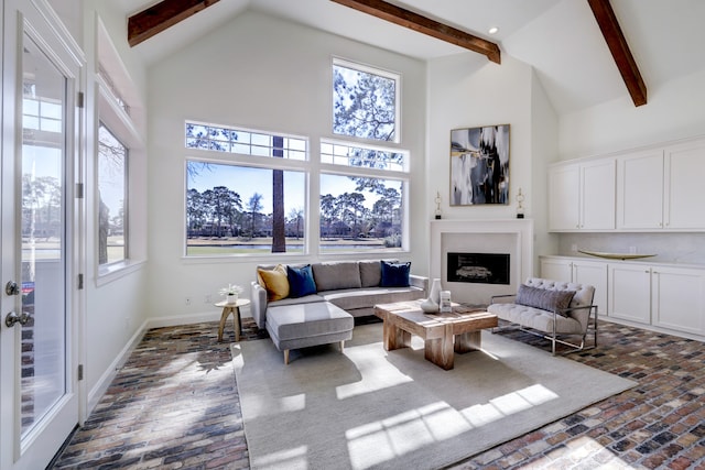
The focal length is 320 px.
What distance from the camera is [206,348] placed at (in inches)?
141

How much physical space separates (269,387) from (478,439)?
1.64 m

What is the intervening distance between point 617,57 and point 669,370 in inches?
161

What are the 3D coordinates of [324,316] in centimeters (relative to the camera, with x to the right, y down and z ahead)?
(-30, 86, 335)

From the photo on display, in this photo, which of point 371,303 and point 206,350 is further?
point 371,303

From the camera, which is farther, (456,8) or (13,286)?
(456,8)

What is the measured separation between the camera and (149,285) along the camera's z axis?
4.30 metres

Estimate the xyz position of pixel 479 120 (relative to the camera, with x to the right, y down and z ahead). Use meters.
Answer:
(2.30, -2.07, 5.76)

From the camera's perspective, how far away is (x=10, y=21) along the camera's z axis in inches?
55.7

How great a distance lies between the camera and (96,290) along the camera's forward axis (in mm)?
2521

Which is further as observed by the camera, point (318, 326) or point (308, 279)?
point (308, 279)

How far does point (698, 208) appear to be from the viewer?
4.03 meters

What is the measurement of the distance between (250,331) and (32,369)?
2.58m

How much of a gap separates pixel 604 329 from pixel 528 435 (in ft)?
10.5

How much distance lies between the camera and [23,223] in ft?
5.26

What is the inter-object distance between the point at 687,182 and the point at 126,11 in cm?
679

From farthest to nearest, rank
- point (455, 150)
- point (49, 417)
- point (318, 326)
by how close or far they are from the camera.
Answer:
1. point (455, 150)
2. point (318, 326)
3. point (49, 417)

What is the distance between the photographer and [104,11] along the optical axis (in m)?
2.65

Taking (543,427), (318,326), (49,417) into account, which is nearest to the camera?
(49,417)

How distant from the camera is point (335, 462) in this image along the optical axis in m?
1.80

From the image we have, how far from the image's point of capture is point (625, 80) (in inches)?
183

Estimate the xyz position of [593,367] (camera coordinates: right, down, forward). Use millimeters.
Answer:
(2330, 1280, 3090)

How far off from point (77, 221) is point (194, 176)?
2661 mm
